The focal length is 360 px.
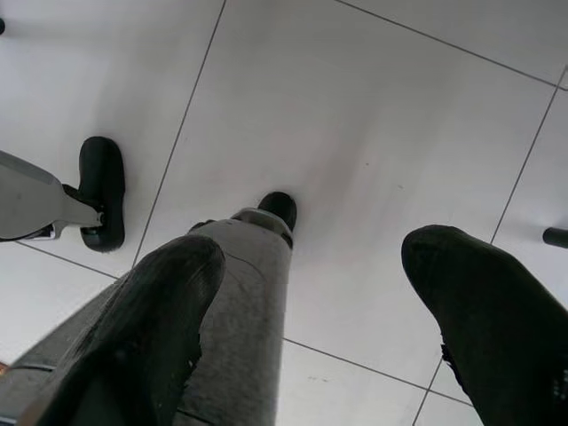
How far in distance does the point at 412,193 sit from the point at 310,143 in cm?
18.0

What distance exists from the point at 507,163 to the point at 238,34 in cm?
46.2

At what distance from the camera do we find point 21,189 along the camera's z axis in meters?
0.363

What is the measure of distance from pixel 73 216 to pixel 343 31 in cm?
46.5

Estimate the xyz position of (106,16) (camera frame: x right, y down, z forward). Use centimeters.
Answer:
(-27.7, -30.0, 55.7)

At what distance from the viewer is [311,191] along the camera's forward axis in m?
0.576

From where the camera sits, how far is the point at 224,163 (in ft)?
1.908

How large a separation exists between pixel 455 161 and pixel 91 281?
0.625 meters

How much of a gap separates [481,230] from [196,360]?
0.589 metres

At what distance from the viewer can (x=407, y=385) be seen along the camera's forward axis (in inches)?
23.94

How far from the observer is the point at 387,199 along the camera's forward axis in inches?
22.49

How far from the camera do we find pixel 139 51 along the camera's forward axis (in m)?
0.562

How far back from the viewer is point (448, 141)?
0.556 metres

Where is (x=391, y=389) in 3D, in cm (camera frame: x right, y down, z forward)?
(18.3, 30.7, 61.0)

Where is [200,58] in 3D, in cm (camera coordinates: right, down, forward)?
(-13.1, -23.5, 55.8)

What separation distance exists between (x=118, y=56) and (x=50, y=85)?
0.404 ft

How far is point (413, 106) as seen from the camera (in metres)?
0.551

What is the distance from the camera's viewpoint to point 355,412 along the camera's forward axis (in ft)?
2.020
